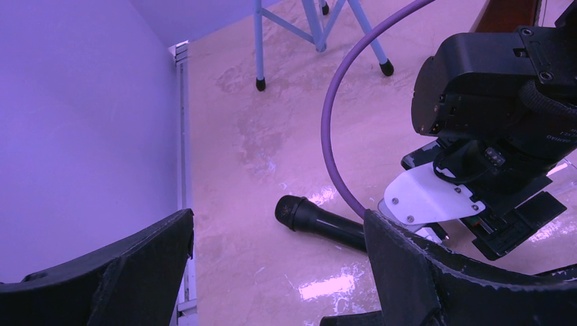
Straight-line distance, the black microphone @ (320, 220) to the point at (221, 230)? 175 mm
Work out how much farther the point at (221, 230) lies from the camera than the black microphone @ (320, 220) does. 83 mm
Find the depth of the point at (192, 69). 695 mm
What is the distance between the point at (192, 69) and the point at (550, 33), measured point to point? 669 mm
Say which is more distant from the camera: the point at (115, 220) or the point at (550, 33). the point at (115, 220)
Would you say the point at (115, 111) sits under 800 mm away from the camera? yes
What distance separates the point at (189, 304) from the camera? 430 mm
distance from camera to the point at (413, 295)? 87 mm
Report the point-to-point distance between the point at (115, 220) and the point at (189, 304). 165 mm
